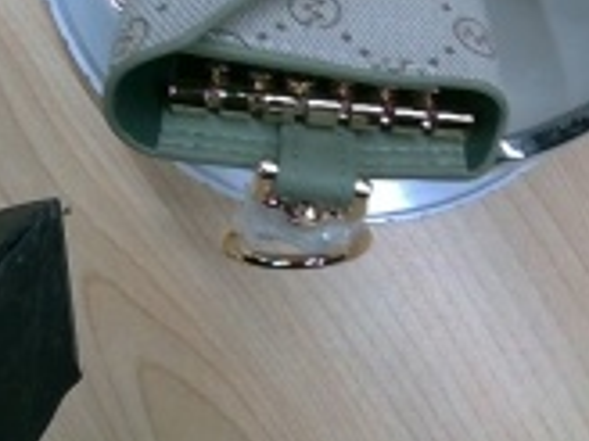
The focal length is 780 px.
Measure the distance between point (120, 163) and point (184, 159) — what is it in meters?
0.090

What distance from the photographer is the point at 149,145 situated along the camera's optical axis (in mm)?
126

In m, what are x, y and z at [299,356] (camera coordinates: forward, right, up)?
(0.224, 0.002, -0.038)

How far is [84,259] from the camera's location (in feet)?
0.701

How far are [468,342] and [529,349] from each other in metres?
0.020

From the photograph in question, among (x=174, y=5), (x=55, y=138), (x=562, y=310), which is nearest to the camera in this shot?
(x=174, y=5)

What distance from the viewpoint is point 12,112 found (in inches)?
8.15

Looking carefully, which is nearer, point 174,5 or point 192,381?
point 174,5

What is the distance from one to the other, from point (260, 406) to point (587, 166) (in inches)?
4.72

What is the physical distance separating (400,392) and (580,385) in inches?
2.27

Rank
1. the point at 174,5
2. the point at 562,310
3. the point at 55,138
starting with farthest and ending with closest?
the point at 562,310, the point at 55,138, the point at 174,5

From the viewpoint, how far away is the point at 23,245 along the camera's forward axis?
8.3 centimetres

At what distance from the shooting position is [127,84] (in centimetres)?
11.9

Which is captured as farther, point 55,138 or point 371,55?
point 55,138

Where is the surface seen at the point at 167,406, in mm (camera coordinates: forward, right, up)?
(220, -34, -51)

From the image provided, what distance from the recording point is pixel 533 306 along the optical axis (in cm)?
23.3

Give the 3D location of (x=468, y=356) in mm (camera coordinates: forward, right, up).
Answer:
(231, 52, -40)

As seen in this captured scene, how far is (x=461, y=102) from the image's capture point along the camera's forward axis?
127 millimetres

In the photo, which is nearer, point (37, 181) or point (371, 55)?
point (371, 55)

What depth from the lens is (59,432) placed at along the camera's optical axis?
217mm

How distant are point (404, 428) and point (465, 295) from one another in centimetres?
4.3

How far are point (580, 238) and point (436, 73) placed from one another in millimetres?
134

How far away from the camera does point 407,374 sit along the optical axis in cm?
22.9
